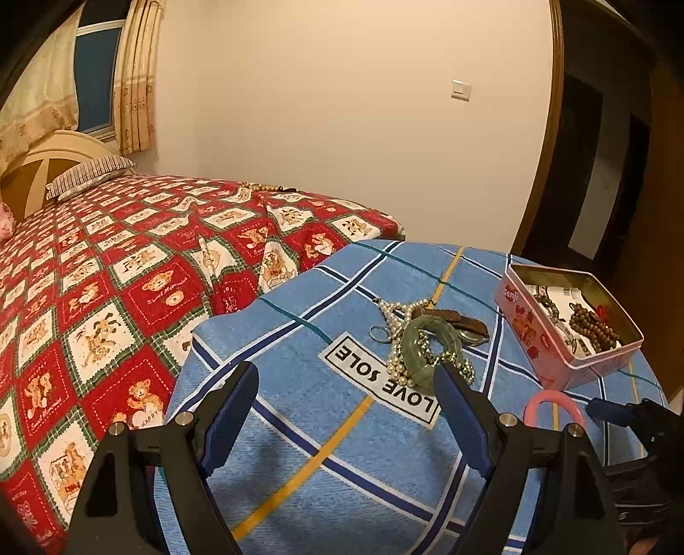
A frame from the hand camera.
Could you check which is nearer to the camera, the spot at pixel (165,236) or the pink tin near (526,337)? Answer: The pink tin near (526,337).
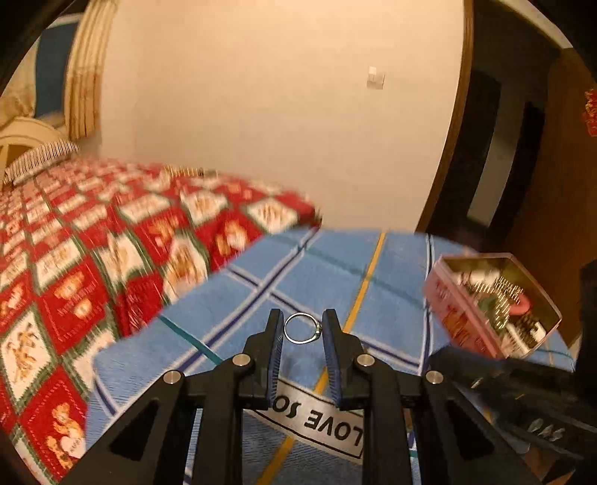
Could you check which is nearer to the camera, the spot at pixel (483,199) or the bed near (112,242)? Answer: The bed near (112,242).
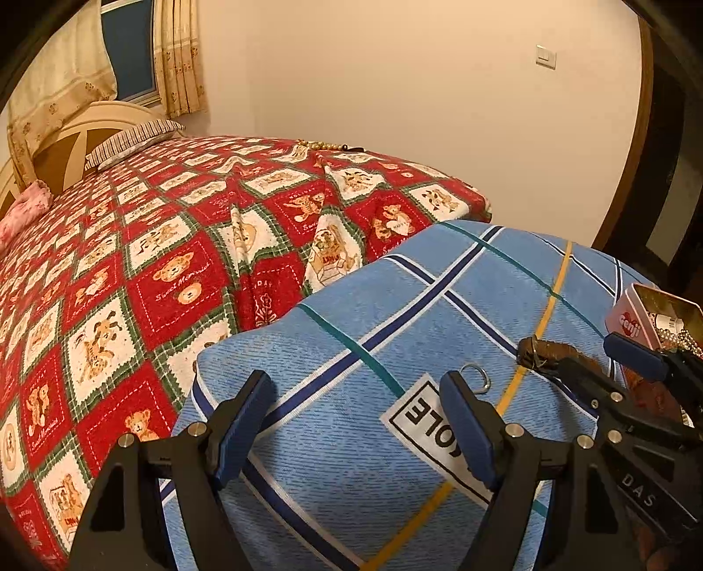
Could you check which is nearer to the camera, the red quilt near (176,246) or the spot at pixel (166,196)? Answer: The red quilt near (176,246).
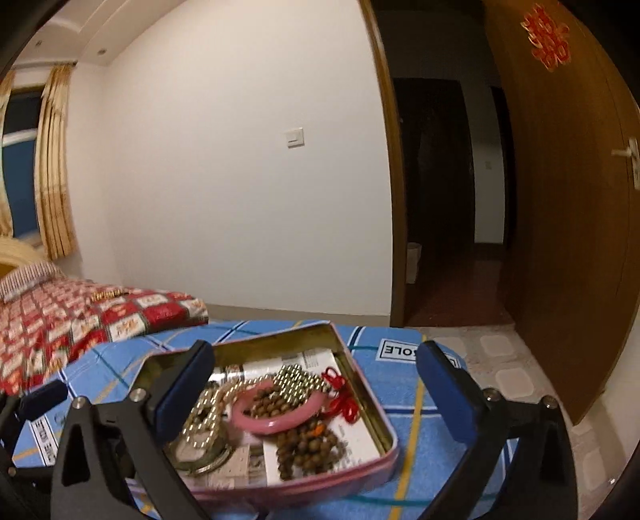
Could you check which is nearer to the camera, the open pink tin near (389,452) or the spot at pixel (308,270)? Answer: The open pink tin near (389,452).
